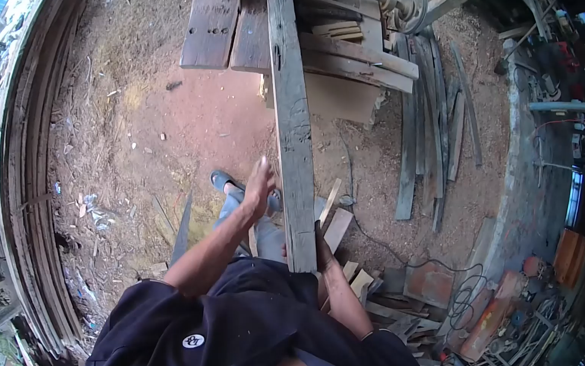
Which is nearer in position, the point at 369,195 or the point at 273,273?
the point at 273,273

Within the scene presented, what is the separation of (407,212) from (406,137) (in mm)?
507

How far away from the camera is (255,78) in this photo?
1229 millimetres

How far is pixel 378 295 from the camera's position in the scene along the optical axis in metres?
1.48

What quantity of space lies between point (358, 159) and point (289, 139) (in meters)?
0.97

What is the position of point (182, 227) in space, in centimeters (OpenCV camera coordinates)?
(-64.3, 25.5, 124.9)

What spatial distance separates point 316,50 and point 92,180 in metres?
1.66

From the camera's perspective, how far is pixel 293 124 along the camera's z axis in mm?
524

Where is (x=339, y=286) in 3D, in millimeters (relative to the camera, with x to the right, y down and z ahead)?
(116, 246, 518)

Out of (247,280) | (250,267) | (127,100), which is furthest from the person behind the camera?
(127,100)

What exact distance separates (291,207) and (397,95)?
50.54 inches

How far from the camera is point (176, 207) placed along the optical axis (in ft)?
4.38

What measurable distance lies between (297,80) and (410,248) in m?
1.51

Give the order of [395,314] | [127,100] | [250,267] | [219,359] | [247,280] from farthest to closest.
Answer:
1. [395,314]
2. [127,100]
3. [250,267]
4. [247,280]
5. [219,359]

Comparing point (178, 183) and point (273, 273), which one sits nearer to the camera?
point (273, 273)

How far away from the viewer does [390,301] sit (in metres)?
1.50

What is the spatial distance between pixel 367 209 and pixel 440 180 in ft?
1.90

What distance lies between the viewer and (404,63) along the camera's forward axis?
67.4cm

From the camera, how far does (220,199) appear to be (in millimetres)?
1339

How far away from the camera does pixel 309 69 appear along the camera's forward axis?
0.68 meters

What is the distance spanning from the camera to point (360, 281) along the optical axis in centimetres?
133.6

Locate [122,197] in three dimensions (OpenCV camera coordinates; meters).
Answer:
(-1.133, 0.079, 1.262)
